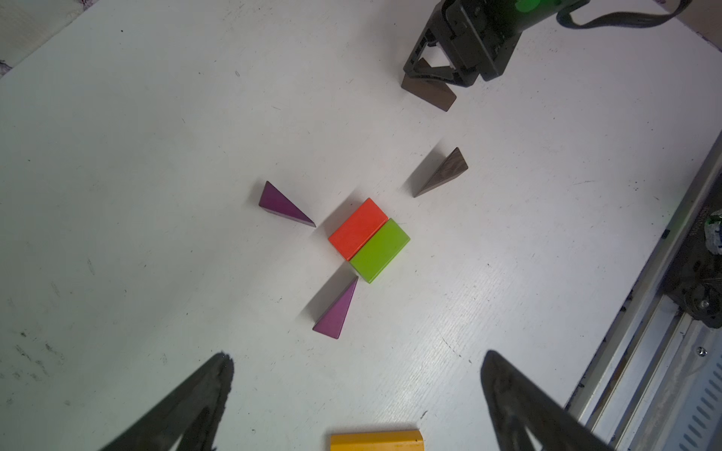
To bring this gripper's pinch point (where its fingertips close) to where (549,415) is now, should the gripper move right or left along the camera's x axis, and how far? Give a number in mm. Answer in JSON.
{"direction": "right", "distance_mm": 49}

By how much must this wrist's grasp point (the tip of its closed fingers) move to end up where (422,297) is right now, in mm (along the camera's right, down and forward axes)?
(71, 27, 184)

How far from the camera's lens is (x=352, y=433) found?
0.25 metres

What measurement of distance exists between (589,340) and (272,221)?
37.8 centimetres

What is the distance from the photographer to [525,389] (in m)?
0.07

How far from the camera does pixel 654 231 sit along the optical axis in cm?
31.1

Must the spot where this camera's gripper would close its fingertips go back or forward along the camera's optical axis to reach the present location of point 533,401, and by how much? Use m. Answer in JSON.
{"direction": "back", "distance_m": 0.026}

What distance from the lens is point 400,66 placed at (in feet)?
1.05

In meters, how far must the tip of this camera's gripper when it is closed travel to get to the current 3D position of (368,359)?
0.19

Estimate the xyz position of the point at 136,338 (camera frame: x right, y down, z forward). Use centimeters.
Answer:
(-22.1, 11.0, 25.4)

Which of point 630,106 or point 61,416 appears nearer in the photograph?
point 61,416

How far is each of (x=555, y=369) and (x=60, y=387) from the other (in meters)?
0.51

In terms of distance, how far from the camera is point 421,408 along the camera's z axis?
0.860ft

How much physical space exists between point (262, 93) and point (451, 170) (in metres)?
0.23

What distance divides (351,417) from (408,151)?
0.28 meters

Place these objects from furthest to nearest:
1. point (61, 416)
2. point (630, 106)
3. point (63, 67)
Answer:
point (630, 106) → point (63, 67) → point (61, 416)

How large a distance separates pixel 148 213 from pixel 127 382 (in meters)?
0.16

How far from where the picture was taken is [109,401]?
0.801 ft

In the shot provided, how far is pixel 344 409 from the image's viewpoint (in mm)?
257

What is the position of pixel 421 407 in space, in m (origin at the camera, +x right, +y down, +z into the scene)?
(0.067, 0.180, 0.262)

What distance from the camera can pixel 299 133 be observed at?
29.9 centimetres

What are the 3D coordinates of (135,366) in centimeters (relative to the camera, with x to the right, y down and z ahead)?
(-22.0, 13.4, 25.0)

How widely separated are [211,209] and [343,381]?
22.3 cm

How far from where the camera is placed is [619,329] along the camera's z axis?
290mm

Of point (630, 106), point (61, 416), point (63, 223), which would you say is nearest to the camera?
point (61, 416)

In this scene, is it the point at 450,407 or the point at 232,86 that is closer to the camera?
the point at 450,407

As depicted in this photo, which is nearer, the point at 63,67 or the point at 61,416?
the point at 61,416
